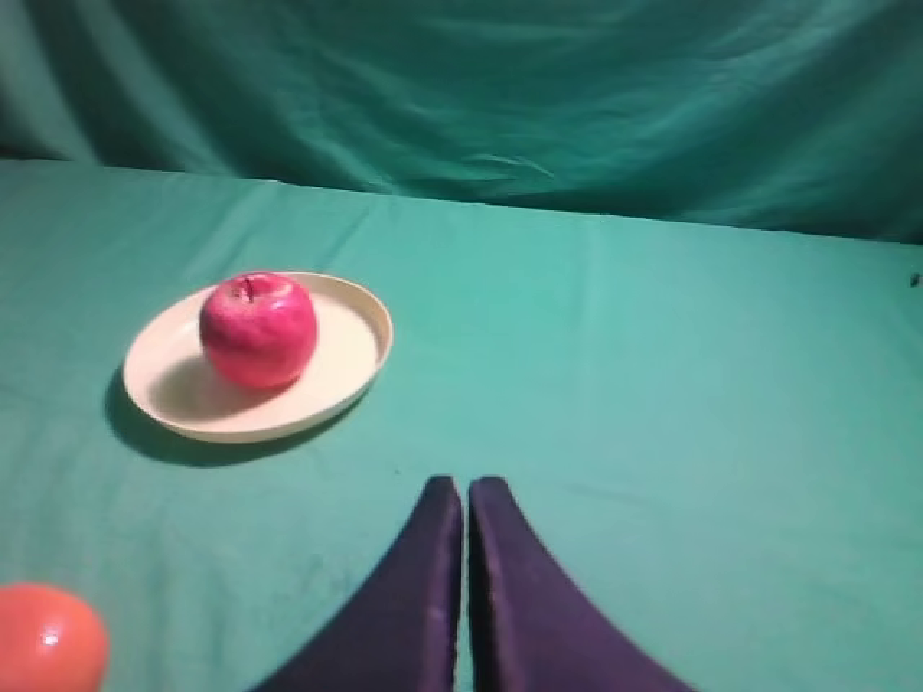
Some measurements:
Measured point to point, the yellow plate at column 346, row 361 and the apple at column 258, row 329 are 83 mm apart.
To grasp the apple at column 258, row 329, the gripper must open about 77 mm.
